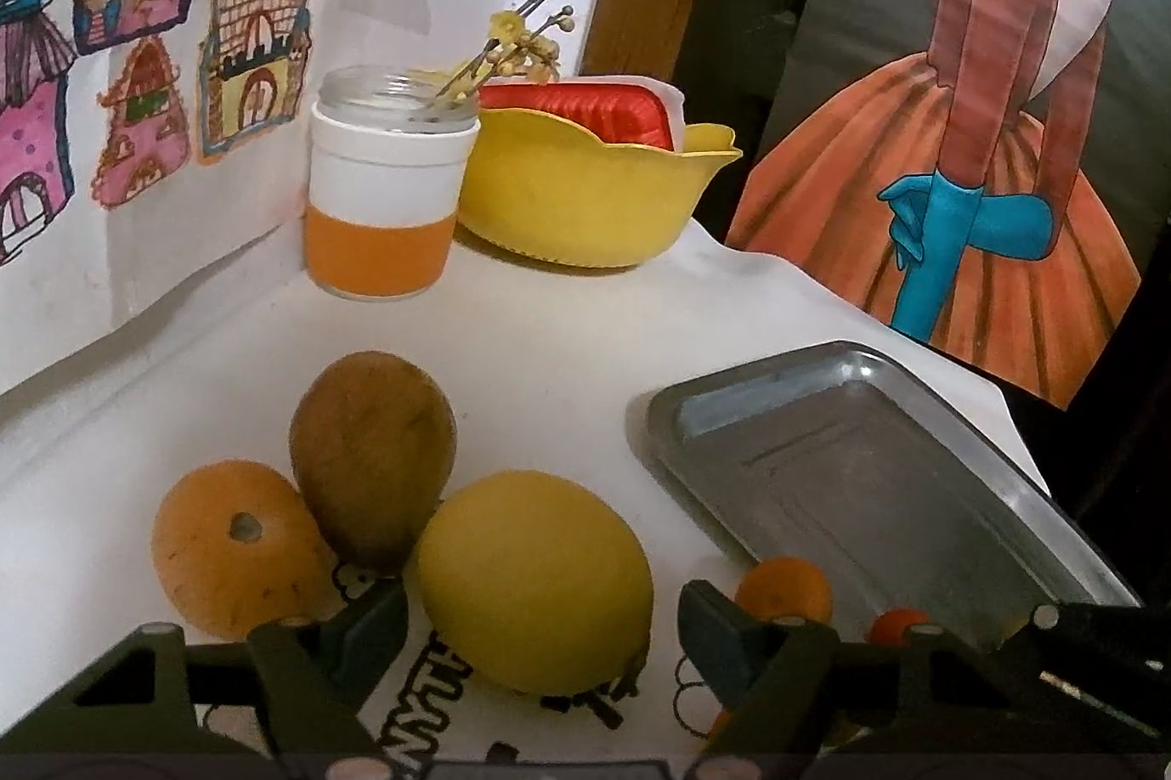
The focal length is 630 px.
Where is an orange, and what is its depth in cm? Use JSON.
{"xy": [781, 587], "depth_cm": 18.1}
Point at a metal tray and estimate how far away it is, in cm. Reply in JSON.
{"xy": [823, 453], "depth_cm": 28.7}
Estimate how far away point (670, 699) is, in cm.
17.3
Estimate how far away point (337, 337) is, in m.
0.28
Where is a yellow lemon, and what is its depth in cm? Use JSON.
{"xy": [535, 579], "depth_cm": 14.0}
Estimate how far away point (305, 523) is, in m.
0.15
